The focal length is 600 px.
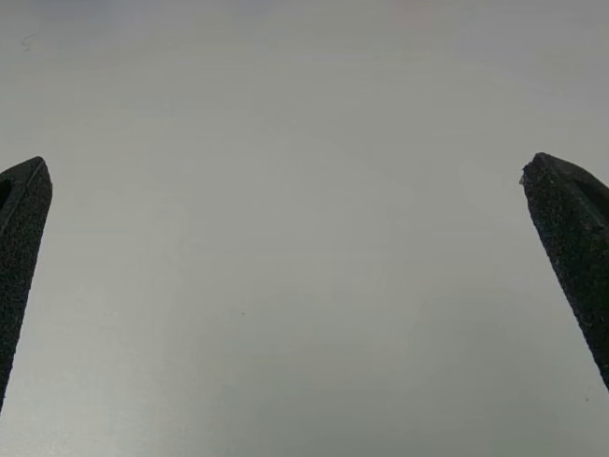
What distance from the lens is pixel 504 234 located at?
0.306 m

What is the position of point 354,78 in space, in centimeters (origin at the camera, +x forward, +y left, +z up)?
(40.1, -3.3, 10.0)

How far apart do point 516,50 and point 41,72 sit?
0.333 metres

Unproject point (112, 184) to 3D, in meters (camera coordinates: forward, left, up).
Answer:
(0.320, 0.105, 0.024)

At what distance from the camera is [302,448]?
226 millimetres

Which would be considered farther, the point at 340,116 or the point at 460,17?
the point at 460,17

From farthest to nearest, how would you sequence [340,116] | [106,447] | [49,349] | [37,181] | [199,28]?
[199,28]
[340,116]
[49,349]
[106,447]
[37,181]

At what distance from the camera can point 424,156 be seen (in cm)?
34.6

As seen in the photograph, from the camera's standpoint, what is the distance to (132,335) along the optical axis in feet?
0.838

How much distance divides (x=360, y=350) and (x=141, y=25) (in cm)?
31.6

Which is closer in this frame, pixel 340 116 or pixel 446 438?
pixel 446 438

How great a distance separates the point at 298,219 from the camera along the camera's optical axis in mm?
307

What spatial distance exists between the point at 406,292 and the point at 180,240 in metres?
0.110

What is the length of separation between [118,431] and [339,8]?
0.362 meters

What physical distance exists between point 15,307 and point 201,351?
0.159m

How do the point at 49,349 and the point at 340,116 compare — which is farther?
the point at 340,116

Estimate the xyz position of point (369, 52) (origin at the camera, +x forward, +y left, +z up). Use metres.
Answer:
(0.425, -0.045, 0.124)

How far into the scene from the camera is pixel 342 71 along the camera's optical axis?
1.332 feet

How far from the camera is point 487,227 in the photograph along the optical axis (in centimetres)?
30.9

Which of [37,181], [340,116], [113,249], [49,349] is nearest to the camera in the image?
[37,181]

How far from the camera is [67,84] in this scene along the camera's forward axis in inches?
15.20

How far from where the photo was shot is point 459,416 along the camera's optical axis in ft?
0.781

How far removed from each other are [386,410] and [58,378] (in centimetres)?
13.1
